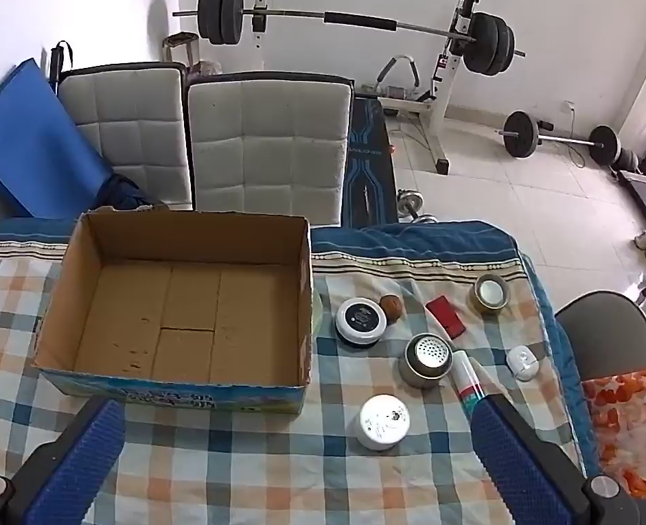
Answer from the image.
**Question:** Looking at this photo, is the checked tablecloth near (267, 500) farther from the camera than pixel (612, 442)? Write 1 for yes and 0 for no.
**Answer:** 0

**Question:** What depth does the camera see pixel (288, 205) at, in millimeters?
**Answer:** about 1118 millimeters

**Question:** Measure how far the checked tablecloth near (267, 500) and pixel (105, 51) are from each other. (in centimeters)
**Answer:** about 147.7 centimeters

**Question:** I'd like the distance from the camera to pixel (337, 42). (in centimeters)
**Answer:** about 208.5 centimeters

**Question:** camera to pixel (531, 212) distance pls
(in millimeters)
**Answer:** about 2018 millimeters

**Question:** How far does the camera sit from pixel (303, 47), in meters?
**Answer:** about 2.102 meters

